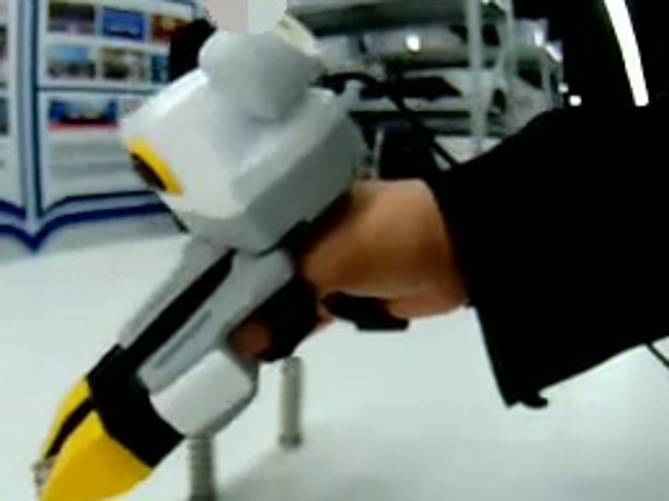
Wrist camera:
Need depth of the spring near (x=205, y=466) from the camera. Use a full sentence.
The depth at the spring near (x=205, y=466) is 25.5 cm.
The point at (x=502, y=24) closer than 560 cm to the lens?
Yes
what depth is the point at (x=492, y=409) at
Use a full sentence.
From where the picture was taken, the point at (x=492, y=409) is about 39.6 cm away.
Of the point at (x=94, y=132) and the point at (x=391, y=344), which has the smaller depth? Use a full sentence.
Between the point at (x=94, y=132) and the point at (x=391, y=344), the lens is nearest to the point at (x=391, y=344).
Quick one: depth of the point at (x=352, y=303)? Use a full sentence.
The camera sees the point at (x=352, y=303) at a depth of 23.7 cm.
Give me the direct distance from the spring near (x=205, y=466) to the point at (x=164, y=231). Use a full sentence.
distance from the spring near (x=205, y=466) to the point at (x=164, y=231) is roughly 264.3 cm
